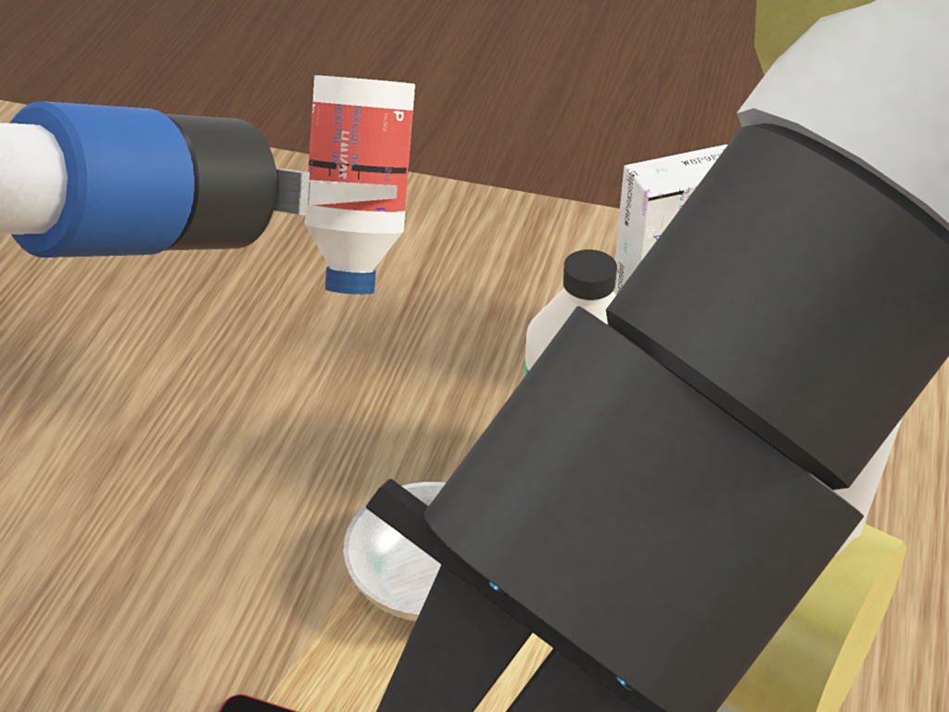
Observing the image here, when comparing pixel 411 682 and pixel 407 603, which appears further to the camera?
pixel 407 603

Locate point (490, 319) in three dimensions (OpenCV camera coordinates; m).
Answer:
(0.012, -0.027, 1.055)

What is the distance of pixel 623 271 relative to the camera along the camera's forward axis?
37.00 inches

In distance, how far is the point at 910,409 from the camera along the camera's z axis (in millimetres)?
990

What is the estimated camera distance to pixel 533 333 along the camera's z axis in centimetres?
84.6

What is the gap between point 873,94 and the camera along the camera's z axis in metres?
0.296

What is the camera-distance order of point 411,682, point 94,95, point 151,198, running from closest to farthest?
point 411,682 < point 151,198 < point 94,95

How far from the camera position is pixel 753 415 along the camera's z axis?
29.7 cm

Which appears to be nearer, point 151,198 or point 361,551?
point 151,198

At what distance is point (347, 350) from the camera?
1.027m

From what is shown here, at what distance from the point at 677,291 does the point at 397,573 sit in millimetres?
589

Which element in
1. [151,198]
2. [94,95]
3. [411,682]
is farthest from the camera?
[94,95]

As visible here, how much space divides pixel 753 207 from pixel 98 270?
859mm

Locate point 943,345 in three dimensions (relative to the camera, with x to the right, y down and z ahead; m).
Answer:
(0.100, -0.002, 0.309)

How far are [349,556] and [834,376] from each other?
0.579 m

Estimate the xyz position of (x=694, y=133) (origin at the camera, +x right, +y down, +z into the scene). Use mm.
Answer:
(443, -448, 2918)

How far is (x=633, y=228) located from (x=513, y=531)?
0.618m

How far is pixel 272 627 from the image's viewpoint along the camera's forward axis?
845 millimetres

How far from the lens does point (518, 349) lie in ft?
3.379

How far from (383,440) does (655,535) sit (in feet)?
2.171

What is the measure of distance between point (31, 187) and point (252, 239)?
142 millimetres

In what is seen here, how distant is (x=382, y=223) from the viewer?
2.767ft
